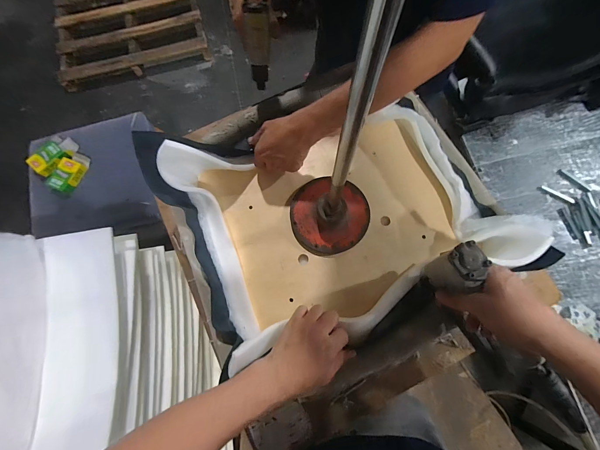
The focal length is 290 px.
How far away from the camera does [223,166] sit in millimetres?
518

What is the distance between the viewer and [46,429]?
0.567 m

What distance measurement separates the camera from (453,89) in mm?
950

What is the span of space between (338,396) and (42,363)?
625 millimetres

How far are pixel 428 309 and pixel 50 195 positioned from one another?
1197mm

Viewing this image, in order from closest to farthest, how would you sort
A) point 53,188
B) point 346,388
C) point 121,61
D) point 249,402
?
point 249,402
point 346,388
point 53,188
point 121,61

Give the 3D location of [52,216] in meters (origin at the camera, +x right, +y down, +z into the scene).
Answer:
(-0.817, -0.028, 0.946)

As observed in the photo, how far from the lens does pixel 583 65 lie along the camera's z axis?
2.907ft

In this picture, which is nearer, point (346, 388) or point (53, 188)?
point (346, 388)

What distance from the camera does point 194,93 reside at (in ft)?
6.301

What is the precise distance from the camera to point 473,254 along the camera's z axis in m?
0.375

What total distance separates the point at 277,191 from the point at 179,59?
188.2cm

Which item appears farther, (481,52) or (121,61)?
(121,61)

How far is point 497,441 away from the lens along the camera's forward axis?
112.8cm

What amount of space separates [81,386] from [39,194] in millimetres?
743

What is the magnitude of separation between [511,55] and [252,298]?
1122mm

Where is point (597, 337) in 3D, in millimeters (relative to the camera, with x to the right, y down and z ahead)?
(813, 307, 782)

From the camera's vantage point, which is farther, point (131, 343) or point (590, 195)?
point (590, 195)

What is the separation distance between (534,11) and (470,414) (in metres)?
1.428

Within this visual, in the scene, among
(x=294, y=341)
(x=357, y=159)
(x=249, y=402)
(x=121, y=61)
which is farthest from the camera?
(x=121, y=61)

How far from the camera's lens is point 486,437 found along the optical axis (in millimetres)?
1127

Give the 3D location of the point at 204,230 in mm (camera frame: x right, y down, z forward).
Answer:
(-179, 9, 534)

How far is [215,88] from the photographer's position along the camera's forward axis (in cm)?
191.2
